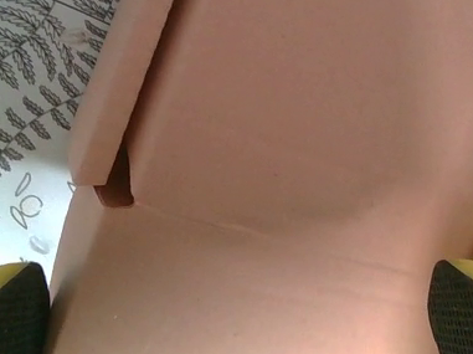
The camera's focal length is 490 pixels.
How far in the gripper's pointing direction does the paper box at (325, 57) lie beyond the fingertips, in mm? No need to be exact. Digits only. 30
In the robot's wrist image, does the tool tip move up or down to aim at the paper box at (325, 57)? up
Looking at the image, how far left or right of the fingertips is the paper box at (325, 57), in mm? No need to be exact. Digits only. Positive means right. 19
